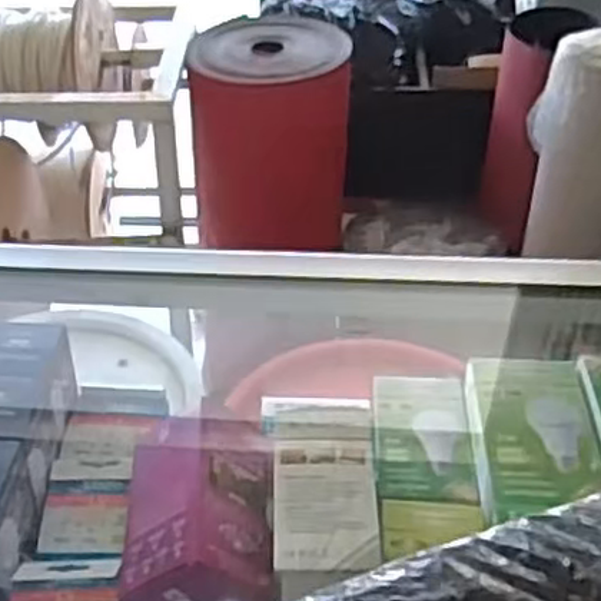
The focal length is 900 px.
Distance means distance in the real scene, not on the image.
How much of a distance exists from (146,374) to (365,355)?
0.26m

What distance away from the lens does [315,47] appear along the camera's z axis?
1.36 m

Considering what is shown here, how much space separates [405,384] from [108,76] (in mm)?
979

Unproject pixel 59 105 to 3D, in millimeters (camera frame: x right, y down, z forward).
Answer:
(-335, -272, 1226)

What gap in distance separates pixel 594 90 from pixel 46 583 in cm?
95.5

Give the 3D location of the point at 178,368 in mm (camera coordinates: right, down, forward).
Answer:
(-135, 74, 981)

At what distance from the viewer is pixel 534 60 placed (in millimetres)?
1328

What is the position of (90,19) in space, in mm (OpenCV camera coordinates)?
(-299, -401, 1263)

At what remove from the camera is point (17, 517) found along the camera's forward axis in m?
0.50

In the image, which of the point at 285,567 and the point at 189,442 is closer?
the point at 285,567

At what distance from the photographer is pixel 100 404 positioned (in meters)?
0.62

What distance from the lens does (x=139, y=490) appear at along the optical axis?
52.2 centimetres

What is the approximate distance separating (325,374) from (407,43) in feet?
3.15

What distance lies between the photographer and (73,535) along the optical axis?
1.697 ft

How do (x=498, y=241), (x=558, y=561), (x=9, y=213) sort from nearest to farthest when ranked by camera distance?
(x=558, y=561) < (x=9, y=213) < (x=498, y=241)

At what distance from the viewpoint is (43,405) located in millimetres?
540

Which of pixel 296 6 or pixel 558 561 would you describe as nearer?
pixel 558 561

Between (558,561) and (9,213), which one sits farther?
(9,213)

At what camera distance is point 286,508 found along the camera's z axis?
1.545 feet

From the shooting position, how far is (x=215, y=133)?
1348mm

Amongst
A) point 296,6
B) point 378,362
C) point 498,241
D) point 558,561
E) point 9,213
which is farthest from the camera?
point 296,6

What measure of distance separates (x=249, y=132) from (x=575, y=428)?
0.91 m

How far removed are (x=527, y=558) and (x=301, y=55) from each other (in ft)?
3.78
